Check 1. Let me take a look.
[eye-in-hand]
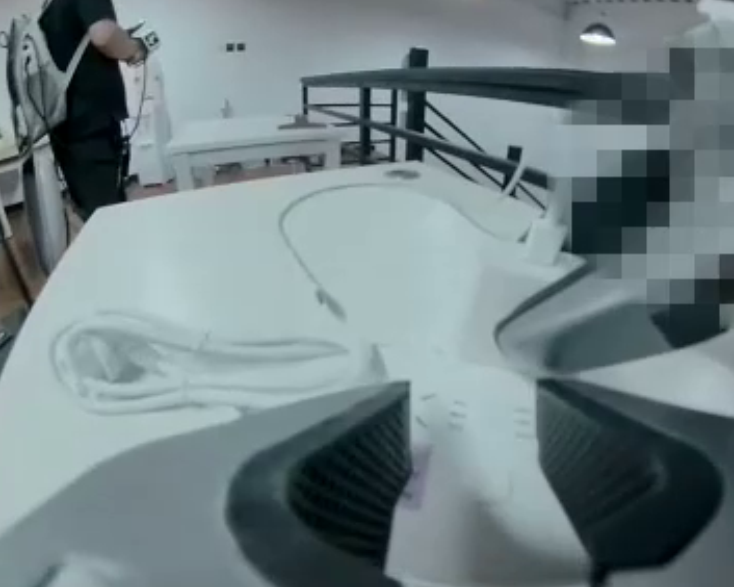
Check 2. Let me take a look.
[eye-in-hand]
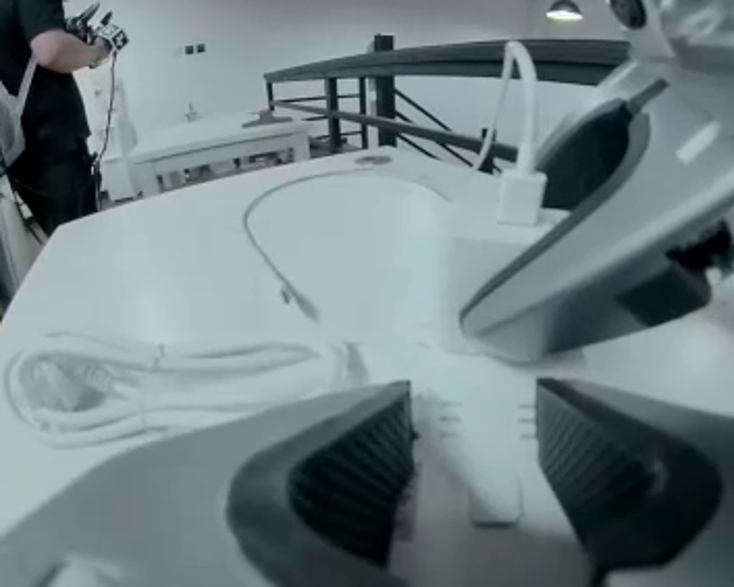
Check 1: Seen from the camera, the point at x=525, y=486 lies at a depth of 4.3 inches.
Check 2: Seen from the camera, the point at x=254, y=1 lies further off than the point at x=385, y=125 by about 58.3 inches.
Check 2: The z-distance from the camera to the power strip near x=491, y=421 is 4.4 inches.
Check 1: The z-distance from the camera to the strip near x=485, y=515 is 4.2 inches.
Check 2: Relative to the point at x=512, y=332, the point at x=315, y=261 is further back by 6.4 inches.
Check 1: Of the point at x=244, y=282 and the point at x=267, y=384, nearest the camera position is the point at x=267, y=384.
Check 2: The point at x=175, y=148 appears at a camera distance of 32.8 inches.
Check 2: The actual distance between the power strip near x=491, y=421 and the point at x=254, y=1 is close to 154.7 inches.
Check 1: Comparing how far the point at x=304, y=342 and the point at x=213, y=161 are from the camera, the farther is the point at x=213, y=161.
